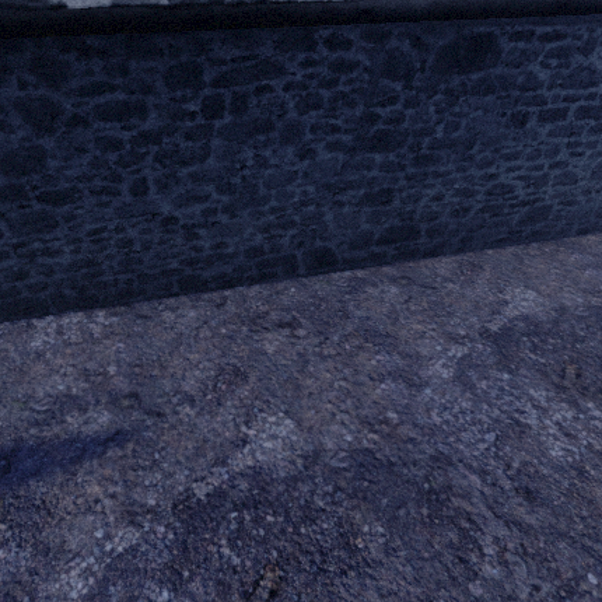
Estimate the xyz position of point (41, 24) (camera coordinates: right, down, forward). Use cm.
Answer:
(-185, -196, 283)

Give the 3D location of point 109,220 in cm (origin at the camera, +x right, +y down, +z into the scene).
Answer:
(-187, -79, 413)

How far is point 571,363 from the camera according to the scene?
4633mm

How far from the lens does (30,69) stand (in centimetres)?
312

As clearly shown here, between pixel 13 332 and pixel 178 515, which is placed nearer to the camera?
pixel 178 515

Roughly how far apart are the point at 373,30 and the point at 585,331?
3698mm

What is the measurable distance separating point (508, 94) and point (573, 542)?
396 cm

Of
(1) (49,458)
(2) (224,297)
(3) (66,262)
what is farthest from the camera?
(2) (224,297)

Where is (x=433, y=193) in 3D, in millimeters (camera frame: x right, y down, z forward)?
(1483, -1247, 5194)

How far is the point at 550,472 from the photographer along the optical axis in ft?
12.3

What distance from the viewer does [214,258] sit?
189 inches

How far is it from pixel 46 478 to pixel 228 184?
292cm

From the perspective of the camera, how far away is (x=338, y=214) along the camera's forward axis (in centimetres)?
496

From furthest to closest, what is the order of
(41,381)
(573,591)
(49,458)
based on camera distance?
(41,381), (49,458), (573,591)

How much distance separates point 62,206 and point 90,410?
1860 mm

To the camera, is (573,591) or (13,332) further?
(13,332)

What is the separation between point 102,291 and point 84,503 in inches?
85.0

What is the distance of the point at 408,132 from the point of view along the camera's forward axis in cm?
457

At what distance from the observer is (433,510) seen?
11.3 feet

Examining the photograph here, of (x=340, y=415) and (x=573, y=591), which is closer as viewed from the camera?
(x=573, y=591)

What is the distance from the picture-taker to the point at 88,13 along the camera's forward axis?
287 cm

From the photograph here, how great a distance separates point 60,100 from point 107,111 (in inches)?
14.3

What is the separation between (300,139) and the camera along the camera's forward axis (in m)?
4.23
